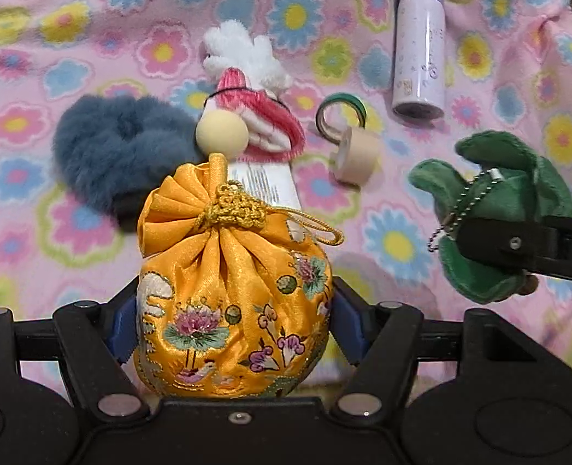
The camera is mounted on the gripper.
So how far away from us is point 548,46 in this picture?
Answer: The camera is 0.384m from point 548,46.
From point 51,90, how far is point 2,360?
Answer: Looks like 0.335m.
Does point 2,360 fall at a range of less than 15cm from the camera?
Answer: yep
